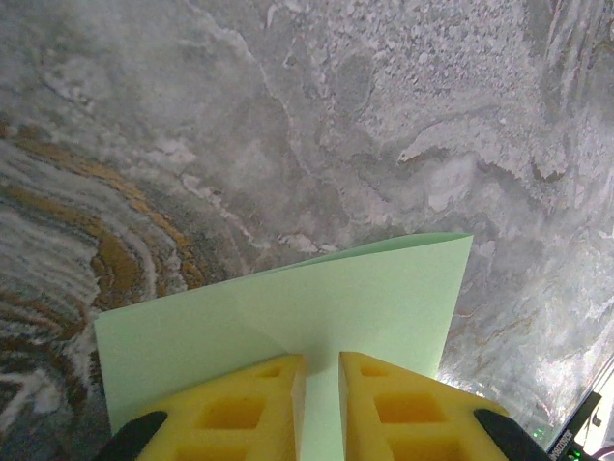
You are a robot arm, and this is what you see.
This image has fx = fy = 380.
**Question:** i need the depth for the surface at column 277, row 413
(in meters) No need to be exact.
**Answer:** 0.06 m

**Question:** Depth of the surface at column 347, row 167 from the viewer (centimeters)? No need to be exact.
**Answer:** 8 cm

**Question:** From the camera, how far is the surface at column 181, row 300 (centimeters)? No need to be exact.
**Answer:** 7 cm

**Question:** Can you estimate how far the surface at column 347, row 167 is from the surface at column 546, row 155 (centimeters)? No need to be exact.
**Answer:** 11 cm

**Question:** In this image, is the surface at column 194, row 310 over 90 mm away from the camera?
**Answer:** No

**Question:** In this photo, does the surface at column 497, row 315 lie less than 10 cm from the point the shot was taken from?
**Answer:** No

